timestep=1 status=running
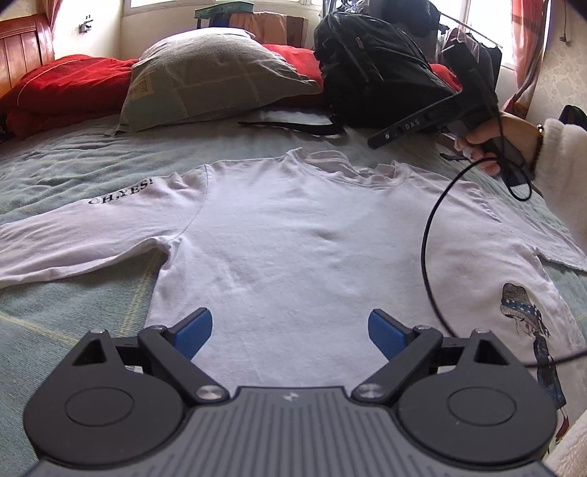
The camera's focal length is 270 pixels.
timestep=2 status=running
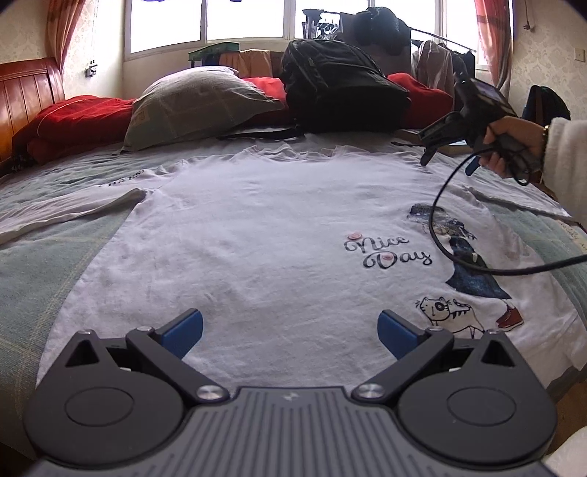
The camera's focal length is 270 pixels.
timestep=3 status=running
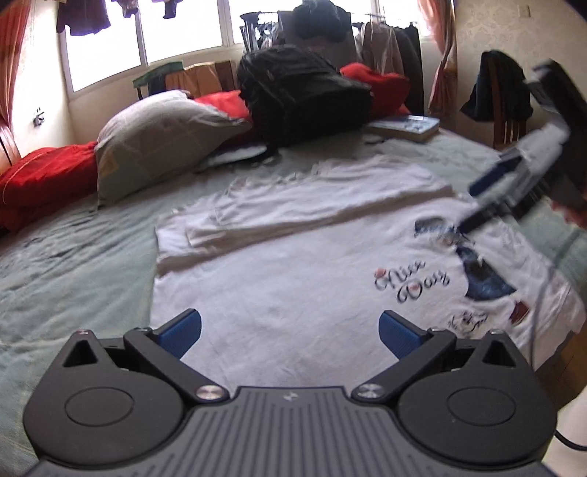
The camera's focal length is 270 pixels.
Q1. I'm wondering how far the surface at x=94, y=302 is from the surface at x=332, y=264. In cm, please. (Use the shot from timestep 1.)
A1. 19.9

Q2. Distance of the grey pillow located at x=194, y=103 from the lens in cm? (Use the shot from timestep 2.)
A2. 63.4

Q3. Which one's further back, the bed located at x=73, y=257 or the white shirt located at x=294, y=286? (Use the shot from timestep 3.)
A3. bed

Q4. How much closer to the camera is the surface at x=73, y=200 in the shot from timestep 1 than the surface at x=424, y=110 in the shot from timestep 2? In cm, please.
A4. 57.9

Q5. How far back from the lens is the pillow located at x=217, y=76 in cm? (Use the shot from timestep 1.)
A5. 48.5

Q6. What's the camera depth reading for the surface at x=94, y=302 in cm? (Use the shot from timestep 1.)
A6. 17.1

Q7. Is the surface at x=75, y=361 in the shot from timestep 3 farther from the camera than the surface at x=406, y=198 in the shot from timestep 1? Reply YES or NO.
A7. NO

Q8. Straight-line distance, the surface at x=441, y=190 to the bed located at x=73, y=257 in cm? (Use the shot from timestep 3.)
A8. 63.9

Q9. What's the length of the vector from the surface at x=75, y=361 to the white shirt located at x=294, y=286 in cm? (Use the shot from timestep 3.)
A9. 21.5

